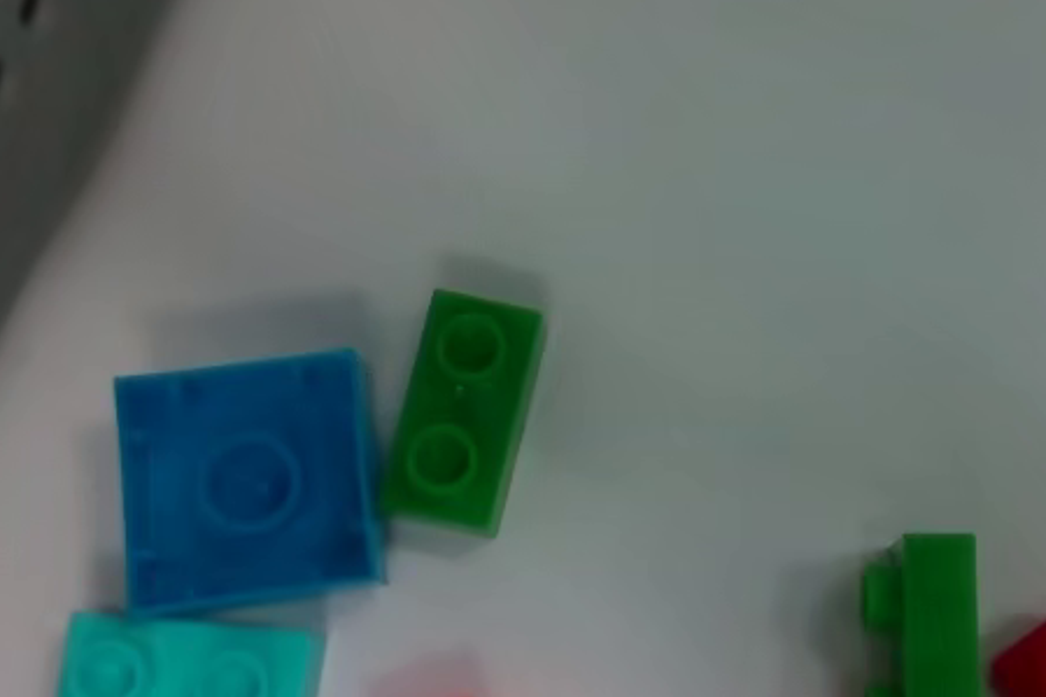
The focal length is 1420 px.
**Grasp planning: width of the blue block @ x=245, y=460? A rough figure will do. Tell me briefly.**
3 centimeters or so.

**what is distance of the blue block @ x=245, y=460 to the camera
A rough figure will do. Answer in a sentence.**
The camera is 19 centimeters from the blue block @ x=245, y=460.

